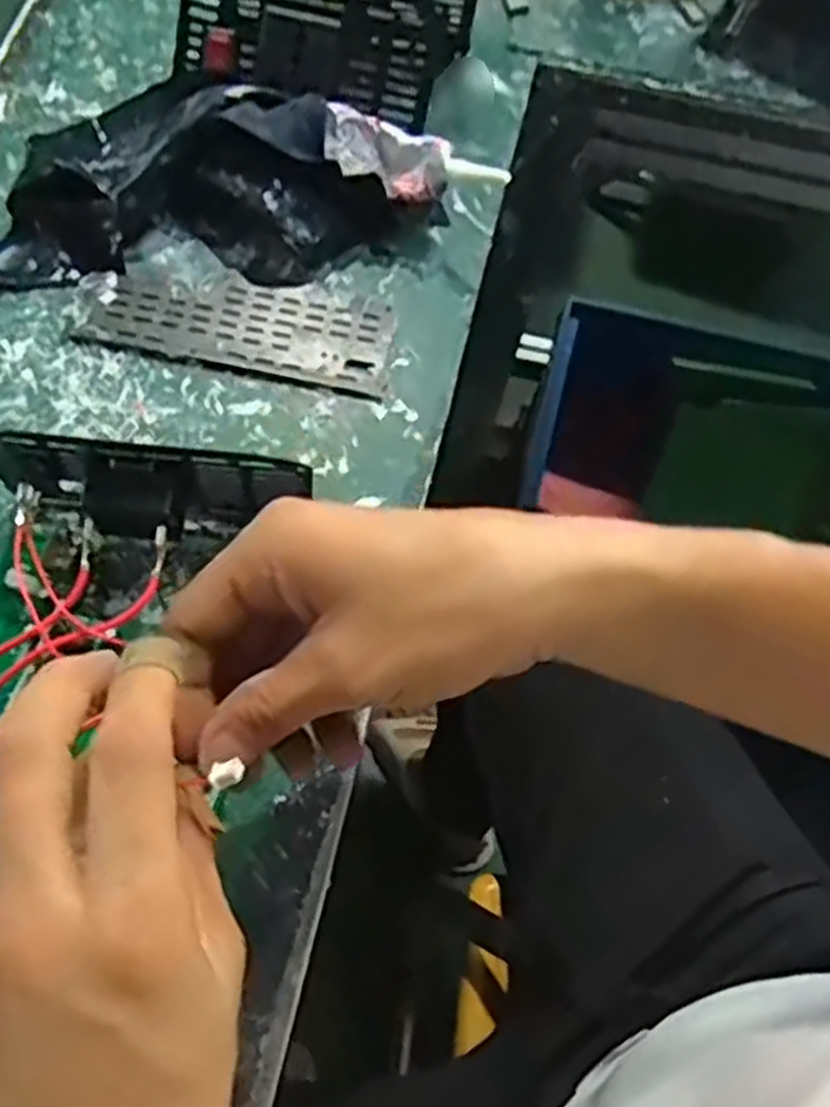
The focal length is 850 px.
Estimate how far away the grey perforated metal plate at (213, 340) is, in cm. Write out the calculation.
Edges: (96, 301), (388, 358)
True size ≈ 14.6 cm
Size in pixels = √((388 − 96)² + (358 − 301)²) = 298 px
Depth = focal length × true size ÷ size in pixels = 850 × 14.6 ÷ 298 = 41.6 cm
